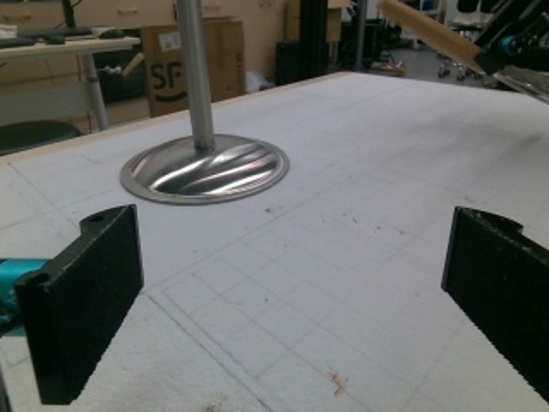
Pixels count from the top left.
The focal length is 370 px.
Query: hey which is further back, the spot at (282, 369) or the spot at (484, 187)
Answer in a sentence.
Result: Comparing how far the spot at (282, 369) and the spot at (484, 187) are from the camera, the farther is the spot at (484, 187).
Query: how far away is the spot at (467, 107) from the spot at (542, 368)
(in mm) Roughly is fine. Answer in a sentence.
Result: The segment joining the spot at (542, 368) and the spot at (467, 107) has a length of 499 millimetres.
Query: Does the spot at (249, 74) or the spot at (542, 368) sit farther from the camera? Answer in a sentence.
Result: Of the spot at (249, 74) and the spot at (542, 368), the more remote from the camera is the spot at (249, 74).
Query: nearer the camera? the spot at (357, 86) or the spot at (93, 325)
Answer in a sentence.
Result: Depth-wise, of the spot at (357, 86) and the spot at (93, 325), the nearer is the spot at (93, 325).
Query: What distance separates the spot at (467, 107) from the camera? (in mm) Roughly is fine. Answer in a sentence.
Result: Along the camera's viewing axis, the spot at (467, 107) is 498 millimetres out.
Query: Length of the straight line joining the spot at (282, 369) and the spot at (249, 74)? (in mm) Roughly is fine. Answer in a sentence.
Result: The direct distance between the spot at (282, 369) and the spot at (249, 74) works out to 2634 millimetres.
